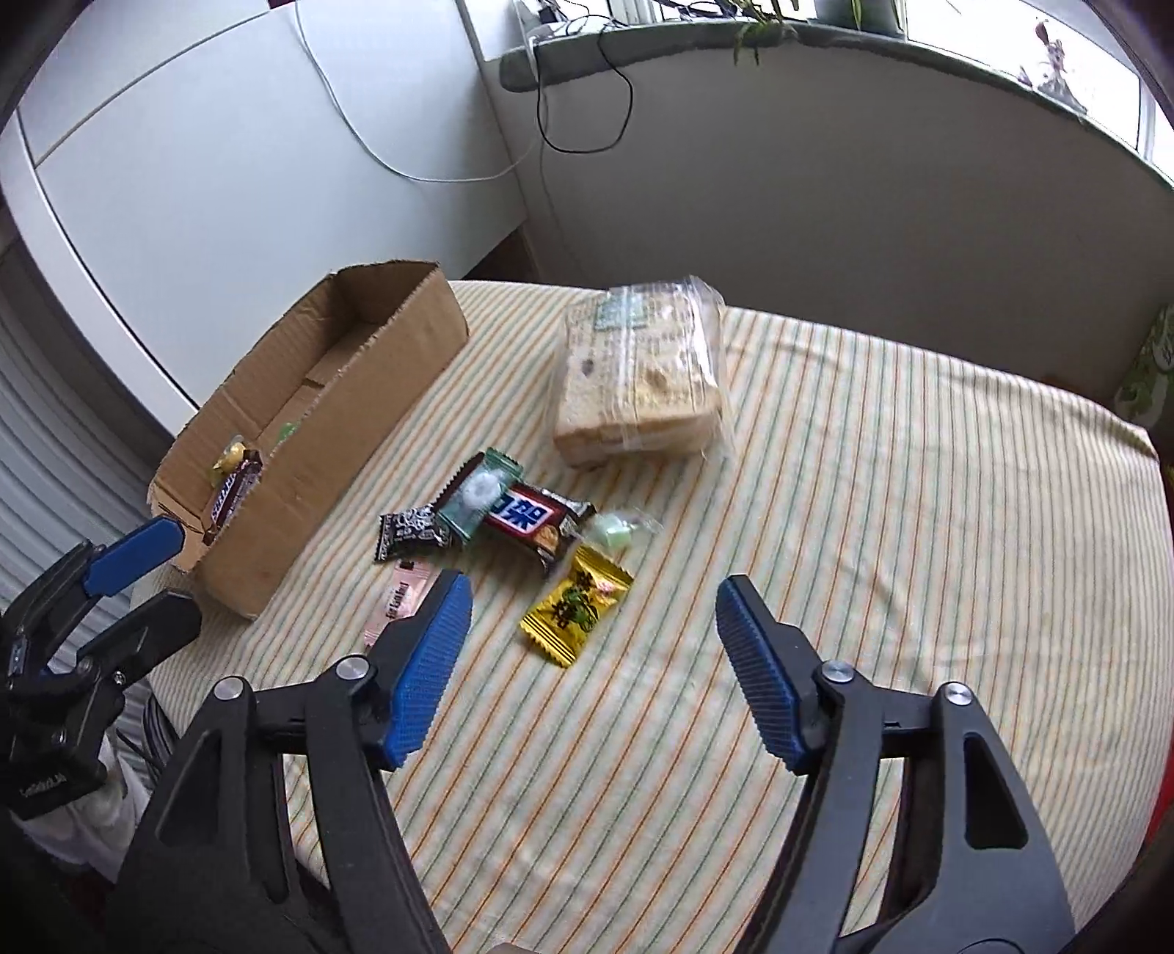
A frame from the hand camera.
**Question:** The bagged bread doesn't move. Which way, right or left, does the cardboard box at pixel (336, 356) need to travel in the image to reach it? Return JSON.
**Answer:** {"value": "right"}

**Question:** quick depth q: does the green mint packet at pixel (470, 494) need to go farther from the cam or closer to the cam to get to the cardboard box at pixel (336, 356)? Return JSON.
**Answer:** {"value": "farther"}

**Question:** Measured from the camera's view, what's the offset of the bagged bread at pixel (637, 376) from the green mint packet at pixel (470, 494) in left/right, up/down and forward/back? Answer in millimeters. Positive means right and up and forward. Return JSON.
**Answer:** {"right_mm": 78, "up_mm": 55, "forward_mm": -5}

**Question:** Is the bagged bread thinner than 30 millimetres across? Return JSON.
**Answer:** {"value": false}

